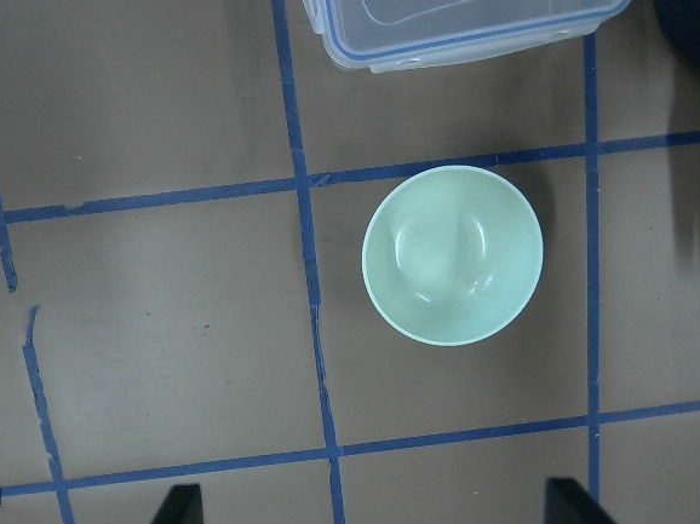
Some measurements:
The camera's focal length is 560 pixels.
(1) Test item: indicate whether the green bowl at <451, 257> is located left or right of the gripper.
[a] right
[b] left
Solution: [a]
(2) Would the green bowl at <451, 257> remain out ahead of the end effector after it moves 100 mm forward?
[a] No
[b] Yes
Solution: [b]
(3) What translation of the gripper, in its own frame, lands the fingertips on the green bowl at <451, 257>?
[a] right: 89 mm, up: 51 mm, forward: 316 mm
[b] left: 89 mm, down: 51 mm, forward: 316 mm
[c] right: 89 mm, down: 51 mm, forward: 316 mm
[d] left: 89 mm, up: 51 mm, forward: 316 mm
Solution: [a]
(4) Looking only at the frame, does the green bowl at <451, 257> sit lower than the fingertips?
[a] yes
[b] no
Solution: [b]
